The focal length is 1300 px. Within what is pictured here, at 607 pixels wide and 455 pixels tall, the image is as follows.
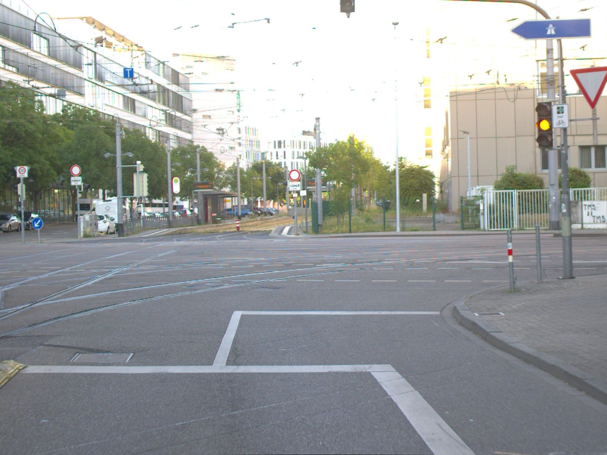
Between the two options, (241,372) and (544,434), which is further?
(241,372)

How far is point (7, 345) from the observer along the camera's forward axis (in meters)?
14.7

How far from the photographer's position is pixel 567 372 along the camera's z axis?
1152 centimetres

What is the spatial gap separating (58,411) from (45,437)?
125cm

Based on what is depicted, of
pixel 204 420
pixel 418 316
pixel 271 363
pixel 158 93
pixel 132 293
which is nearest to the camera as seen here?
pixel 204 420

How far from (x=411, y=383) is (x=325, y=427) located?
7.88 ft

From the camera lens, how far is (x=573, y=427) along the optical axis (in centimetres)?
915

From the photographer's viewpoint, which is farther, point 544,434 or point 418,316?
point 418,316

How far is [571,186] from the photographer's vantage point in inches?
2641

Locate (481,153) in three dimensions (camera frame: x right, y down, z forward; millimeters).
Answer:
(10960, -4485, 79612)

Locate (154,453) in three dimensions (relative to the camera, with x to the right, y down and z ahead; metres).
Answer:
(-0.94, 1.42, 8.24)

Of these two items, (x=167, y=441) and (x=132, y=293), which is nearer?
(x=167, y=441)

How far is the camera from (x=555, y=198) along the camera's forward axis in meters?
67.4

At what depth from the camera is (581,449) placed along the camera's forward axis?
8.41 meters

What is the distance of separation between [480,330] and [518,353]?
2460 millimetres

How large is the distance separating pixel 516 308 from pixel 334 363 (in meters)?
5.46

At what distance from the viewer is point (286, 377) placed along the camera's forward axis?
467 inches

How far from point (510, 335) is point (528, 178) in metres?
53.2

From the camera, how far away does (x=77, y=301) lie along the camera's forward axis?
21.5 meters

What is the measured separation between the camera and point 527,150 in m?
79.4

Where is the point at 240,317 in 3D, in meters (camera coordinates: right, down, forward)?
(-0.87, 1.23, 17.87)

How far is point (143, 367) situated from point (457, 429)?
4429 millimetres

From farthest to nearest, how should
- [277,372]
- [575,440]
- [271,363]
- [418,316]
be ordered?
1. [418,316]
2. [271,363]
3. [277,372]
4. [575,440]
